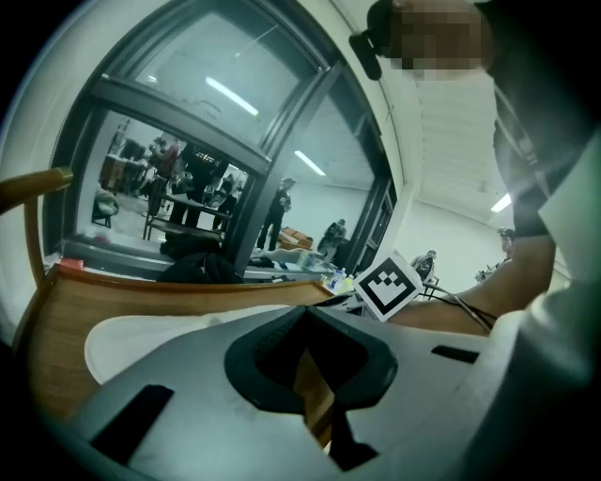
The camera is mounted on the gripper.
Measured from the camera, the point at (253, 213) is 2 feet away.
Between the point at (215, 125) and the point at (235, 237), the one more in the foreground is the point at (215, 125).
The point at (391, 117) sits 4 feet from the camera.
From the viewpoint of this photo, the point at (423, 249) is 9 feet away.
